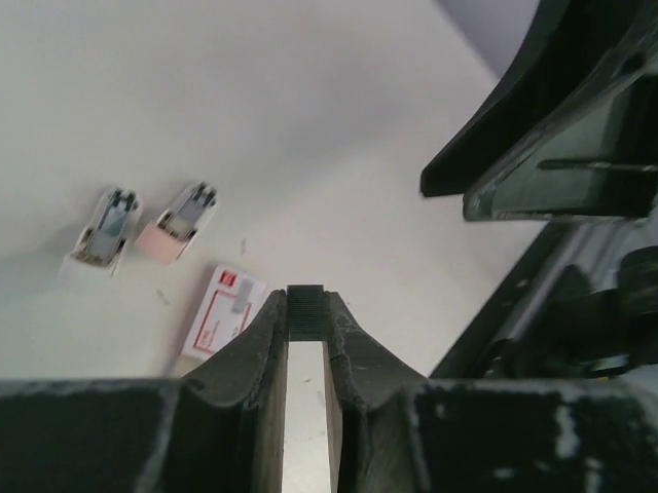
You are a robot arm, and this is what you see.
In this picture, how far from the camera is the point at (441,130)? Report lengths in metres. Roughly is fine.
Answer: 0.52
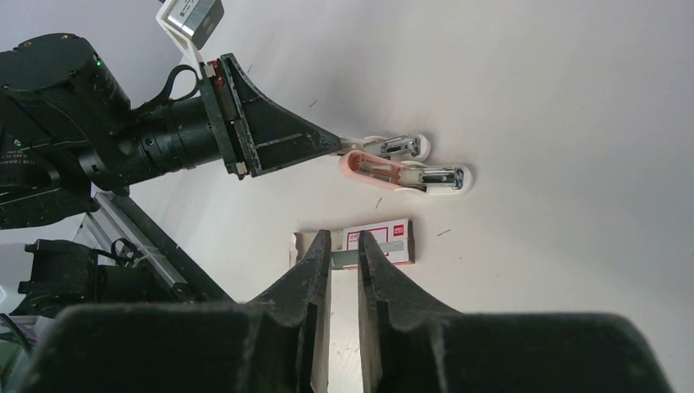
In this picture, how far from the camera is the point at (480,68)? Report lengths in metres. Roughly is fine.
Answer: 0.32
